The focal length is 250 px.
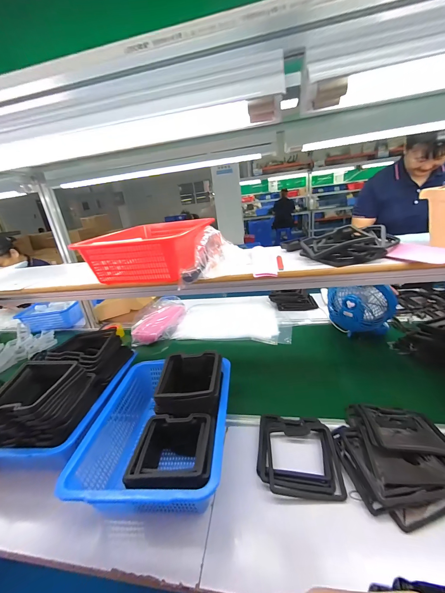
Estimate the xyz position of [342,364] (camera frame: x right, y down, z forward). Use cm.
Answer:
(50.4, 28.8, 106.3)

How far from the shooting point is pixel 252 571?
1.381 feet

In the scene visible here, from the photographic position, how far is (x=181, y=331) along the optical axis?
3.846 ft

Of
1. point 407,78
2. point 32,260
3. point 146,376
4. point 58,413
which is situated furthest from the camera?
point 32,260

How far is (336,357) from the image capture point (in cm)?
107.6

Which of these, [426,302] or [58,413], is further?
[426,302]

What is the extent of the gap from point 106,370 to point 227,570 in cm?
52.1

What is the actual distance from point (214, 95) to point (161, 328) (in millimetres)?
879

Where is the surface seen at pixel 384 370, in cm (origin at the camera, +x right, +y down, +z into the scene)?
(60.6, 27.6, 94.3)

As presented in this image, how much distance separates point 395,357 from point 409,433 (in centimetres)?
41.9

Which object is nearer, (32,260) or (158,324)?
(158,324)

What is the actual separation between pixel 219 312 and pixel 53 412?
0.87 meters

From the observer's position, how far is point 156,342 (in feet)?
3.61

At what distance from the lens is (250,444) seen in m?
0.60

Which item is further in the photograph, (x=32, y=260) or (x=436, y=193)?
(x=32, y=260)

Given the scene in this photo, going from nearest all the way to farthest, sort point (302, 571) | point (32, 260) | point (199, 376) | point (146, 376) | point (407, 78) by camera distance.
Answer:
point (302, 571)
point (199, 376)
point (146, 376)
point (407, 78)
point (32, 260)

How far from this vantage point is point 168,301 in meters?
1.40

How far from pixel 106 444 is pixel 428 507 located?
65.2 centimetres

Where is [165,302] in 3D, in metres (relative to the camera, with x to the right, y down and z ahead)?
(-0.314, 0.031, 1.394)

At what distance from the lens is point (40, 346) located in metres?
1.15

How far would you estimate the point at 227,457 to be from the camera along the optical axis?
583 millimetres

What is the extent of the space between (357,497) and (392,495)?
0.198 feet

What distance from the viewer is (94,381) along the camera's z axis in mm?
671
